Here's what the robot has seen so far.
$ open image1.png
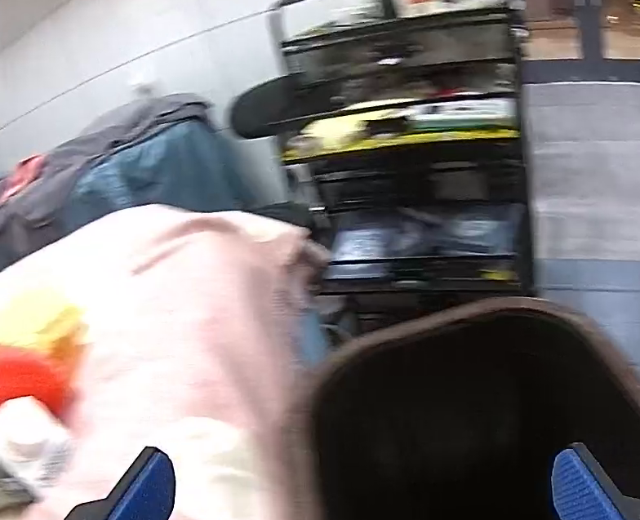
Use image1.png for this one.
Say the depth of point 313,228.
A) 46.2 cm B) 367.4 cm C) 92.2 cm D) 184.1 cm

C

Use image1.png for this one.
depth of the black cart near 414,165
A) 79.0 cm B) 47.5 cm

A

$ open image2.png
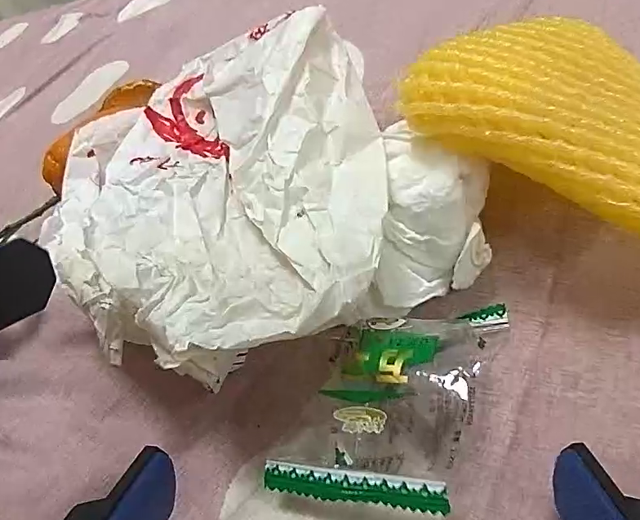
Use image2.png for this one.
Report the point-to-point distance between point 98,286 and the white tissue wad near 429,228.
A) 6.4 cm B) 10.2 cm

B

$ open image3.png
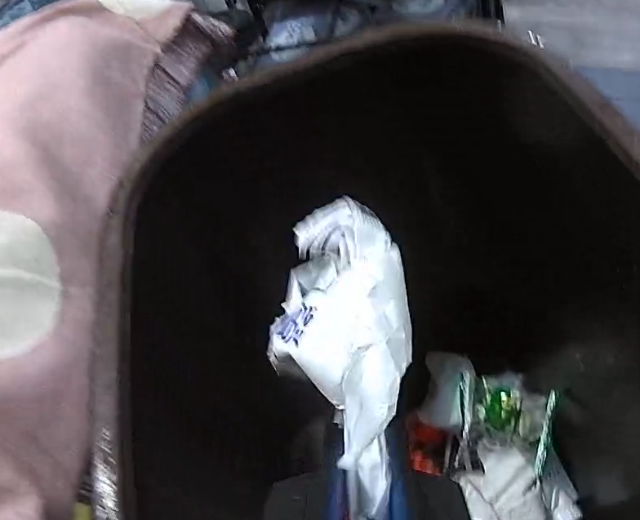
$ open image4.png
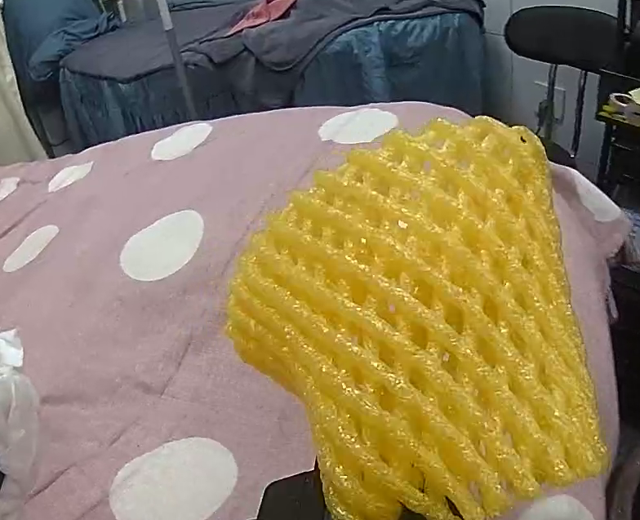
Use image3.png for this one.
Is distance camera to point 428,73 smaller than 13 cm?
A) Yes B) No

B

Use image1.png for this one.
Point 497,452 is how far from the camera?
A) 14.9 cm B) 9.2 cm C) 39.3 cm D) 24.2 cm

C

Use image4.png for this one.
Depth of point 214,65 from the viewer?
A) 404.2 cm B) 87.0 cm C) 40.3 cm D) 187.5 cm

B

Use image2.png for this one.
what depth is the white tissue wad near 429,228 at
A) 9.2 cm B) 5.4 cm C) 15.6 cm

C

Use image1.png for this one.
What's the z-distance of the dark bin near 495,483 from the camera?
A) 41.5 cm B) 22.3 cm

A

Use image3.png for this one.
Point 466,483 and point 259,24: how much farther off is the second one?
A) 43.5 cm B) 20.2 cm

A

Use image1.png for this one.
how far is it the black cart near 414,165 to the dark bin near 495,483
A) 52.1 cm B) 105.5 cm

A

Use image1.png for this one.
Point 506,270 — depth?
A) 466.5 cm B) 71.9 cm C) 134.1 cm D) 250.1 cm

B

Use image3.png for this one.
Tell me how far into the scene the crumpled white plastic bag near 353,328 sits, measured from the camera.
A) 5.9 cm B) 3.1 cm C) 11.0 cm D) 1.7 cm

C

